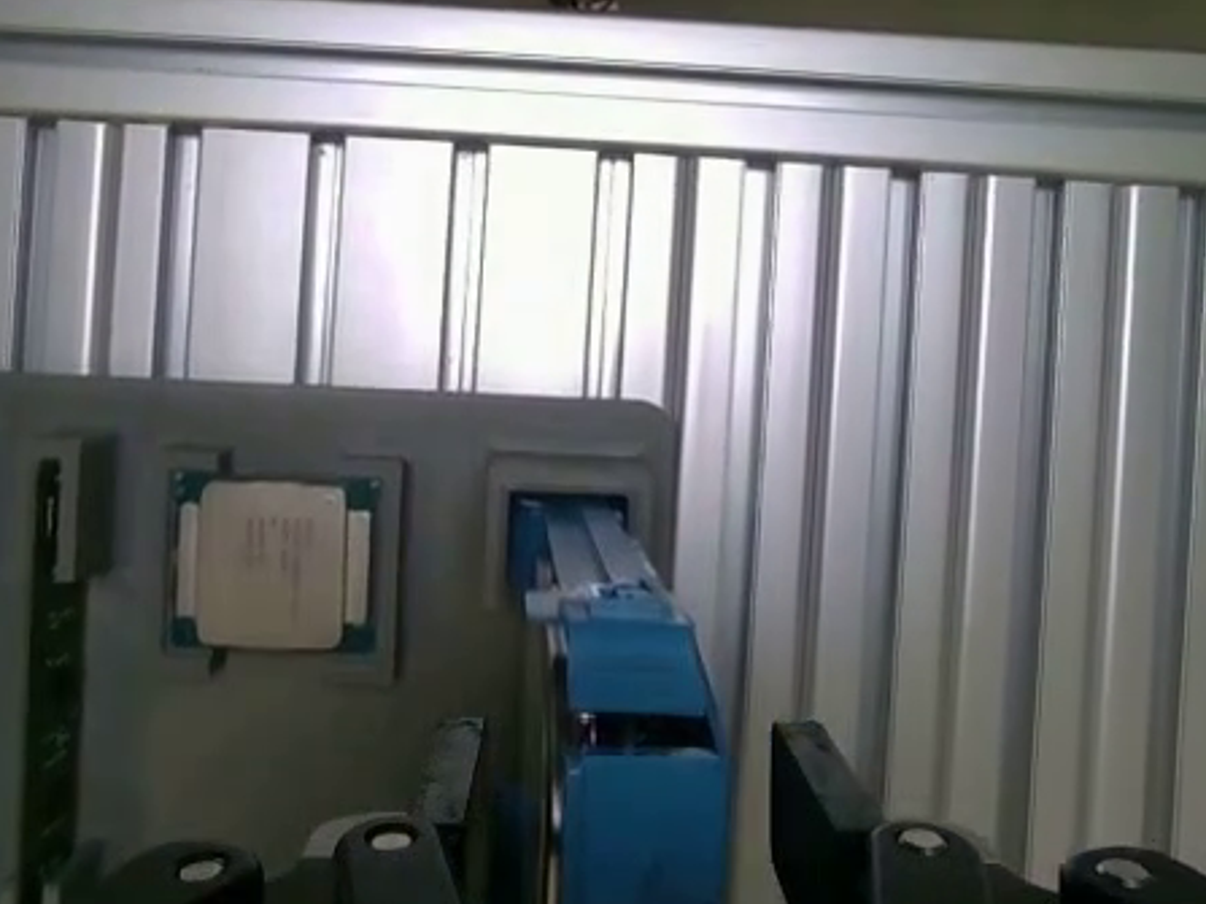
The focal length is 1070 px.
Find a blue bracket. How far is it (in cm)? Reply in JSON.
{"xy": [646, 783], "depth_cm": 12.7}
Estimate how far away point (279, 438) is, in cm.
27.9
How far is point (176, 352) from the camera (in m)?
0.289
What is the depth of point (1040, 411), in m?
0.290
